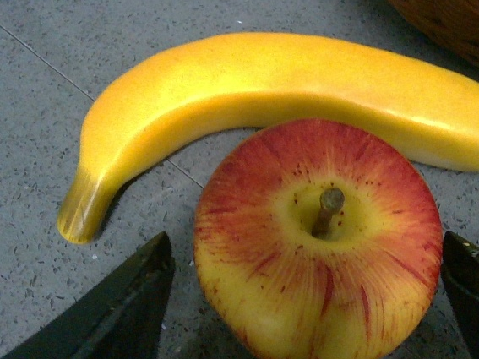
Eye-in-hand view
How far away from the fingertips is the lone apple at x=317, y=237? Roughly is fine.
Something like 2 cm.
